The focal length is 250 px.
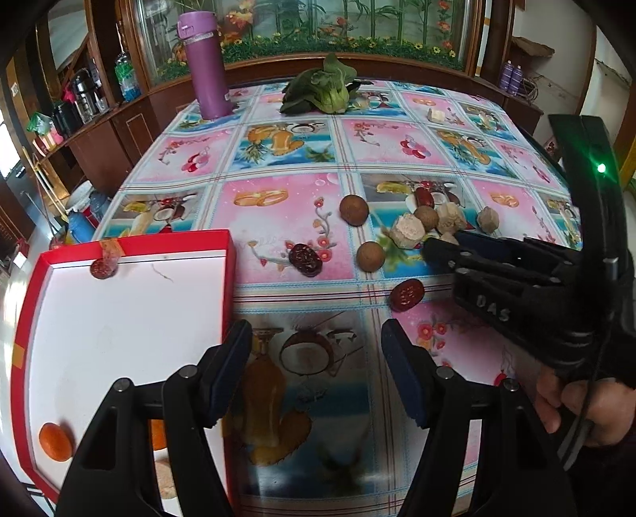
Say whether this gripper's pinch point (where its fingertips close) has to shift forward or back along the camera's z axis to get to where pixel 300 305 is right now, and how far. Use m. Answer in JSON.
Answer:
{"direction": "forward", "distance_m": 0.036}

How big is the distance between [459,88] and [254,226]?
148.7 centimetres

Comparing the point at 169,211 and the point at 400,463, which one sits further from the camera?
the point at 169,211

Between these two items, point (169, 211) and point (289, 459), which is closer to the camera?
point (289, 459)

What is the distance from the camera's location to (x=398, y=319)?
0.158 m

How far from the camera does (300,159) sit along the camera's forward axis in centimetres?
26.4

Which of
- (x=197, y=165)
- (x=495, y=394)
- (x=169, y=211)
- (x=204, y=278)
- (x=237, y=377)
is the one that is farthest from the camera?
(x=197, y=165)

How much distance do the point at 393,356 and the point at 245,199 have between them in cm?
19.6

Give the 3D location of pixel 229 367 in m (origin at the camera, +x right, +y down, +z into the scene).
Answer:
(-0.032, 0.040, 0.082)

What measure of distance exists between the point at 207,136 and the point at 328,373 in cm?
36.7

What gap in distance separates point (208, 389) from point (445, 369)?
0.271 ft

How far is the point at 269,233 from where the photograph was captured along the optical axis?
0.666 ft

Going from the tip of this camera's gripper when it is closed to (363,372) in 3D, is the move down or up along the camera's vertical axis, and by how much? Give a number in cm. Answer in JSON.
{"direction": "down", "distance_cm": 3.4}

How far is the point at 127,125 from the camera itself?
851 millimetres

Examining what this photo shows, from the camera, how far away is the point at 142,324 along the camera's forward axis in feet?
0.484

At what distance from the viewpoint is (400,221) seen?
0.184 metres

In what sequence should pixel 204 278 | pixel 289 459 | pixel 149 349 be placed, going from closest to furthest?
pixel 289 459 → pixel 149 349 → pixel 204 278

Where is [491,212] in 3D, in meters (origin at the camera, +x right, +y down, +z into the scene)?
(0.172, -0.049, 0.190)

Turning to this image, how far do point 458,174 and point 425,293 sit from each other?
0.180 meters

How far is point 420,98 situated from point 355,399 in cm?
53.7

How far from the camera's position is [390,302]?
160 mm

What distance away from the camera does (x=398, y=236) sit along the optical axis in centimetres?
18.4

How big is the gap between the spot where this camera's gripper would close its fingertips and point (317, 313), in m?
0.032

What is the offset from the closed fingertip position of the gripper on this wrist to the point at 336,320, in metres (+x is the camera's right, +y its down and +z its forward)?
(0.014, 0.004, 0.029)

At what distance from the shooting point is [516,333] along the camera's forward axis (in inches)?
2.92

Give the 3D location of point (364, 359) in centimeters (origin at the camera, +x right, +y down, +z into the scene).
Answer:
(3.1, 6.1, 14.3)
